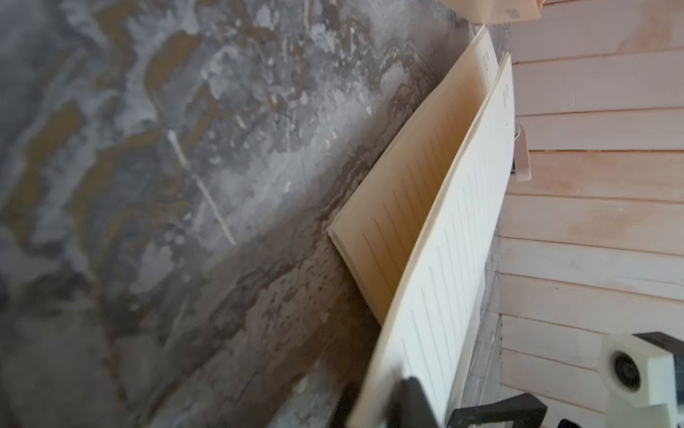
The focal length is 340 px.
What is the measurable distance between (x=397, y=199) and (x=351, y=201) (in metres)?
0.03

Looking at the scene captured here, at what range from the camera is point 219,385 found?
0.08m

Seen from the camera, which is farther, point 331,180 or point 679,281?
point 679,281

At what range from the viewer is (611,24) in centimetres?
38.8

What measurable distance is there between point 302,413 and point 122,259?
0.07 meters

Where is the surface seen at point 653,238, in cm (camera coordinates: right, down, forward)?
(44.4, 3.2, 43.4)

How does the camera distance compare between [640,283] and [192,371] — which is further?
[640,283]

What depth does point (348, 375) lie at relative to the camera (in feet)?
0.43

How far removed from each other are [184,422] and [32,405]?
0.03 meters

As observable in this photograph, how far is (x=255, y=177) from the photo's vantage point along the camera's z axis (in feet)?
0.27

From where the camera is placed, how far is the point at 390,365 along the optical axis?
3.38 inches

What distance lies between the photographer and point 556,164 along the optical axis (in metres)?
0.47

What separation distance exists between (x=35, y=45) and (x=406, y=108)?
0.415 ft

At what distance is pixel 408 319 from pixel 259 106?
64 millimetres

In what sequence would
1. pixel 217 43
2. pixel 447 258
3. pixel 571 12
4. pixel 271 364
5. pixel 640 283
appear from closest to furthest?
pixel 217 43, pixel 271 364, pixel 447 258, pixel 571 12, pixel 640 283

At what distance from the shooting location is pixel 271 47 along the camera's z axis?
0.273 feet

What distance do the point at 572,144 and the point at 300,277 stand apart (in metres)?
0.51

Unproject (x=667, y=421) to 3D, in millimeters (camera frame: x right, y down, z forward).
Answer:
(187, 111, 177)

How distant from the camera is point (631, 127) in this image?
0.41m

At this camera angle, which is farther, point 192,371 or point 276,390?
point 276,390

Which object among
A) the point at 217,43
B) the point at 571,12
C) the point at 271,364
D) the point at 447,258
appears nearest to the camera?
the point at 217,43

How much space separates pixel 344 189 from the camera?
0.379ft

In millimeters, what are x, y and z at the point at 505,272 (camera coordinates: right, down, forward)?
(287, 95, 567)
